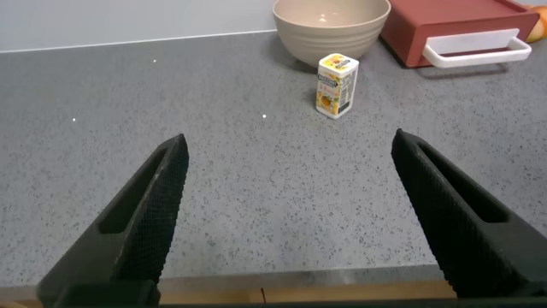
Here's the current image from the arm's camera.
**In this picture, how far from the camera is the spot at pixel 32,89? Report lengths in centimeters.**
53.1cm

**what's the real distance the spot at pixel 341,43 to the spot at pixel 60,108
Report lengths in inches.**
19.2in

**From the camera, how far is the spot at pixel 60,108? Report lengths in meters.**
0.477m

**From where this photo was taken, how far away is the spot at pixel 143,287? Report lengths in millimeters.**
60mm

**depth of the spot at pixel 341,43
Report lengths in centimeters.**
42.6cm

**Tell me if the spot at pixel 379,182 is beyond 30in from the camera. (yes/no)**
no

